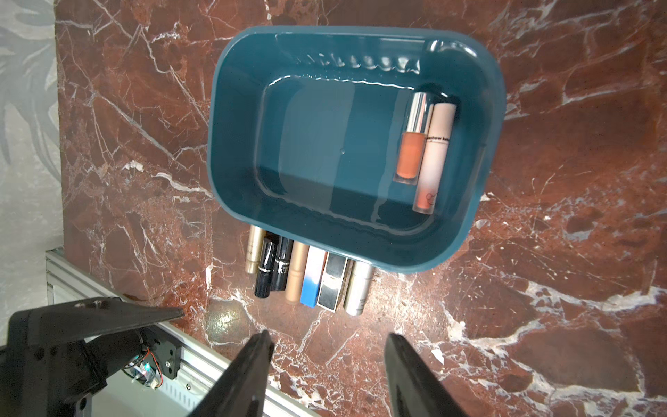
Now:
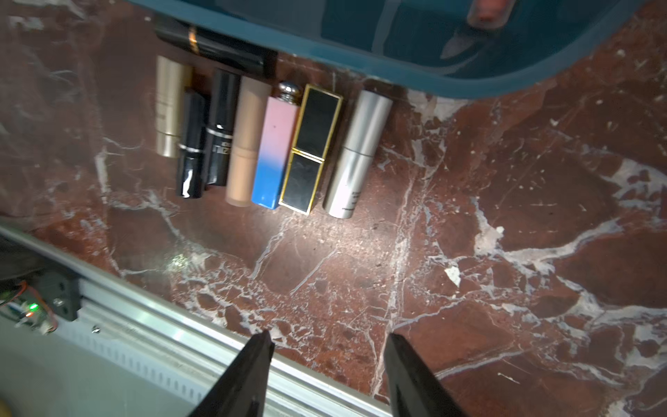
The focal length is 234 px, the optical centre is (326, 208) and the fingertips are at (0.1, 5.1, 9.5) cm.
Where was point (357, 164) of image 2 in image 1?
[362, 283]
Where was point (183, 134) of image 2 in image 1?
[261, 261]
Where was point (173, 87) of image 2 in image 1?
[257, 238]
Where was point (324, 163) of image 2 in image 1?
[342, 281]
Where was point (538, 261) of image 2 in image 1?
[495, 347]
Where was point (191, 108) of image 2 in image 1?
[266, 248]
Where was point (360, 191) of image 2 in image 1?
[365, 299]
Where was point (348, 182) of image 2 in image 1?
[357, 293]
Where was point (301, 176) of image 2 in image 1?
[329, 289]
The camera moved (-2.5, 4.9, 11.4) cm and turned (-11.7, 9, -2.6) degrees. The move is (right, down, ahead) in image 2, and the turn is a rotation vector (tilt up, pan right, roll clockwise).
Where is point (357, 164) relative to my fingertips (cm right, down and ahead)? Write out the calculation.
Same point in image 1: (362, 283)
Lens distortion: small, but non-square pixels can throw off triangulation
Depth ≈ 14.7 cm
Right of the camera ≈ 2.0 cm
Down from the camera ≈ -2.6 cm
Offset = (right, down, depth) - fingertips = (2.0, -2.6, 14.7) - (0.1, 5.1, 9.5) = (1.9, -7.7, 5.2) cm
Would closing now pinch that exact spot? no
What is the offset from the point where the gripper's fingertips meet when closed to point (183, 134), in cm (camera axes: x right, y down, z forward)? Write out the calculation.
Same point in image 1: (261, 261)
Lens distortion: small, but non-square pixels can throw off triangulation
Depth ≈ 16.9 cm
Right of the camera ≈ -10.4 cm
Down from the camera ≈ -5.0 cm
Offset = (right, down, depth) - fingertips = (-10.4, -5.0, 16.9) - (0.1, 5.1, 9.5) = (-10.5, -10.1, 7.4) cm
Would closing now pinch that exact spot? no
